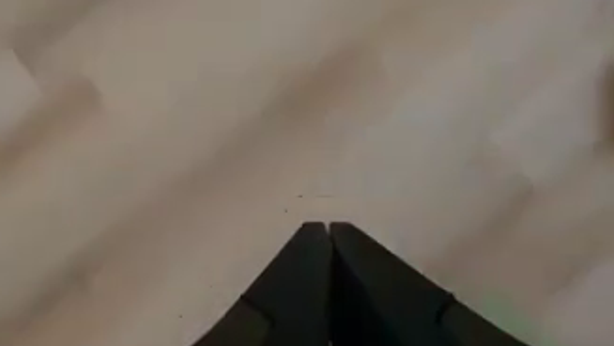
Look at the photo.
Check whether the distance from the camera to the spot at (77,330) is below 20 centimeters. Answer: No.
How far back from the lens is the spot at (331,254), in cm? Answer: Roughly 9.1 centimeters.
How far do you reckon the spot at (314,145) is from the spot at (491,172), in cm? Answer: Roughly 10.3 centimeters.
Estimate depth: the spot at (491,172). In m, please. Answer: Roughly 0.358 meters.
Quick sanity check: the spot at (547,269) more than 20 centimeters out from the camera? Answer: Yes.
